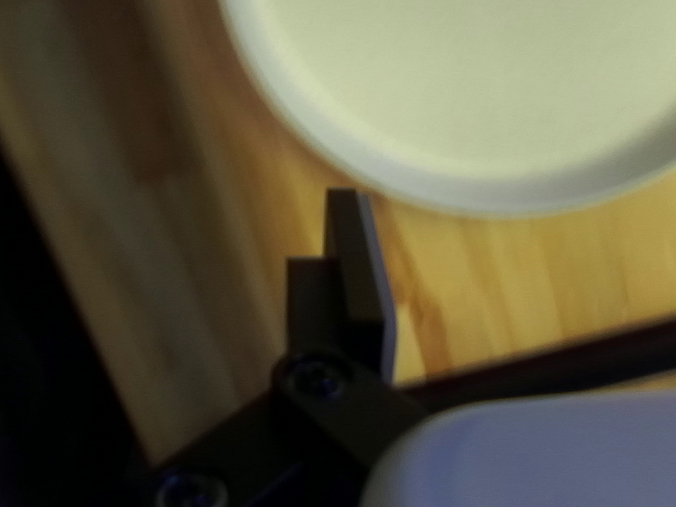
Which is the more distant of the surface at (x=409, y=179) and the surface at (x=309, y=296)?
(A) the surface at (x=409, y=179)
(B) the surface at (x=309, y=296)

A

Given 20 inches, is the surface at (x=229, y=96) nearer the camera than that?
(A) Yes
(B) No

A

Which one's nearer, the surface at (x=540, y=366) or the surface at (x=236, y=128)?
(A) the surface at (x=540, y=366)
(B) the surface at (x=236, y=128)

B

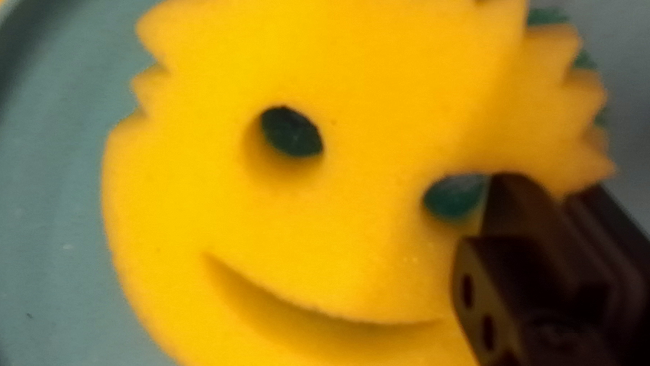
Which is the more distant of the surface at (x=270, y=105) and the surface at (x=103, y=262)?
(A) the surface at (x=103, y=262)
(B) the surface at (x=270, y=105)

A

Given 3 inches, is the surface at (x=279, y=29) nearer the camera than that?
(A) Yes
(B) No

B

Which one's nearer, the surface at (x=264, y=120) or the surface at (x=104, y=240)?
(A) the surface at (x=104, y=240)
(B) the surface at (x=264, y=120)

B

